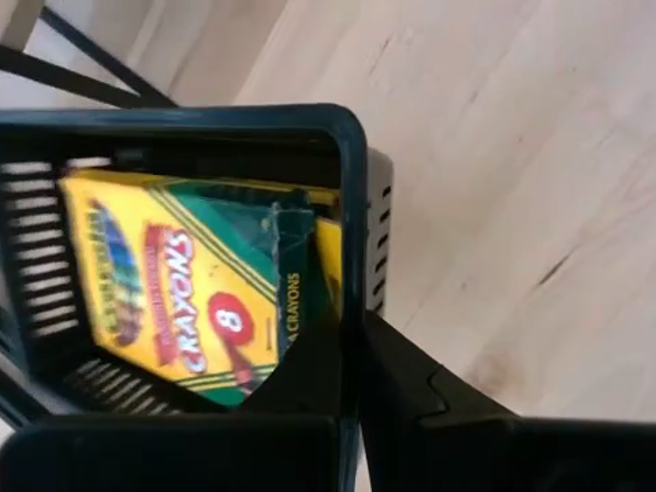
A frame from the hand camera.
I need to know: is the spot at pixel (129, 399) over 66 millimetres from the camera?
Yep.
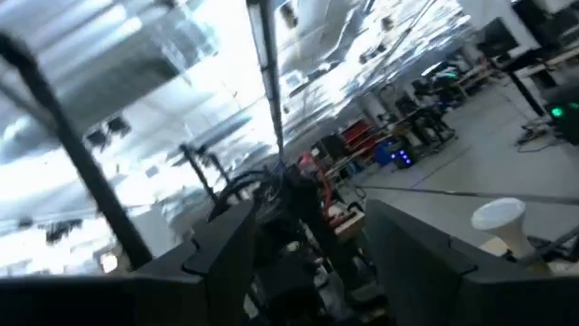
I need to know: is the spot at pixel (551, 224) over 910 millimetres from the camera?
Yep.
